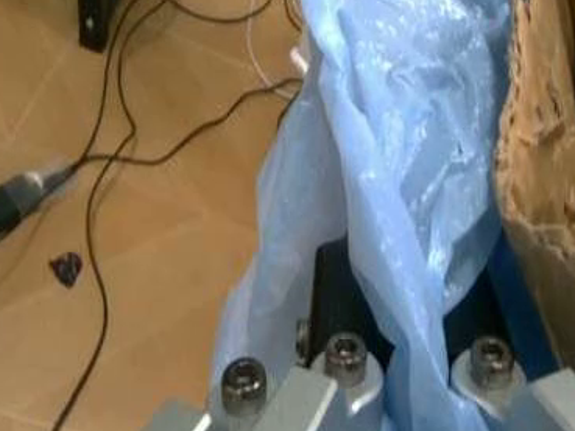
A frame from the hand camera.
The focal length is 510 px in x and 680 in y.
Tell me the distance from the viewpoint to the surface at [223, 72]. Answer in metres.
1.310 m.

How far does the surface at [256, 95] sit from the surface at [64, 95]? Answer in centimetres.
42.8 cm.

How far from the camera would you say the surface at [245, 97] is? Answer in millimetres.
1286 mm.

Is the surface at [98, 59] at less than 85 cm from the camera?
No.

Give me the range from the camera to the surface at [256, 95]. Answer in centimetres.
130.0 cm.

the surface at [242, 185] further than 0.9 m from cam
Yes.

